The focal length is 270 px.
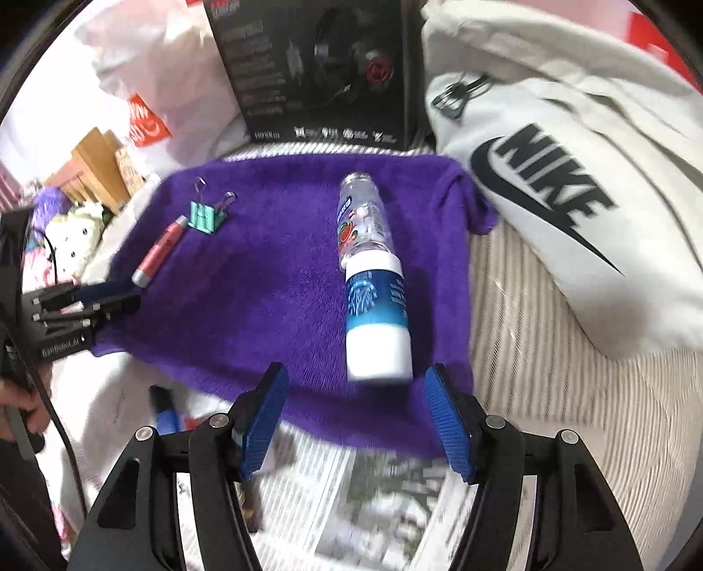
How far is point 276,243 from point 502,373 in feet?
0.661

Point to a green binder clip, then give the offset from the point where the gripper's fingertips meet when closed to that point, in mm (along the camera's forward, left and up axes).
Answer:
[207, 215], offset (98, 149, 119)

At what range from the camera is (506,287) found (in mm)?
186

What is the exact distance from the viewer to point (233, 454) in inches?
2.47

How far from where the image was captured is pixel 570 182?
0.391ft

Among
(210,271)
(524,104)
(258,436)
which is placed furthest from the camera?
(210,271)

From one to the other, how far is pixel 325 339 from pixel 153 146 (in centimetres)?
34.4

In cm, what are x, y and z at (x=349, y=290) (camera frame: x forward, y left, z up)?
(15.9, 0.5, 0.5)

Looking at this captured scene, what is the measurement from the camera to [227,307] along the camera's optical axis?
0.195 m

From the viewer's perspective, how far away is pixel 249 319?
0.188m

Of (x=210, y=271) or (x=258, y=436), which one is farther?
(x=210, y=271)

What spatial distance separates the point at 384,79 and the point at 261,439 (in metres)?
0.290

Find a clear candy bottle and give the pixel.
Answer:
(362, 220)

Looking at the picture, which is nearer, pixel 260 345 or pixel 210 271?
pixel 260 345

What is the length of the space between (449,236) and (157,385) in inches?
9.67

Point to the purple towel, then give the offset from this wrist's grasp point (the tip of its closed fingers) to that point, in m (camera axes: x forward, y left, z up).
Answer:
(273, 286), offset (0.070, 0.065, 0.046)

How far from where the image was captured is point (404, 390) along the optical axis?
0.153m

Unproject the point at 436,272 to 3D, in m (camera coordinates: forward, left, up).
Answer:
(0.189, -0.057, 0.019)

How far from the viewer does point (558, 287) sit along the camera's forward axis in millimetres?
172

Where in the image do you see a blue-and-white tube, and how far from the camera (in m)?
(377,316), 0.143 m

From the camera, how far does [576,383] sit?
14.4 cm

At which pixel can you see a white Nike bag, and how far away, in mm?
(562, 185), 126 mm

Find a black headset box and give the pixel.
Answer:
(325,66)
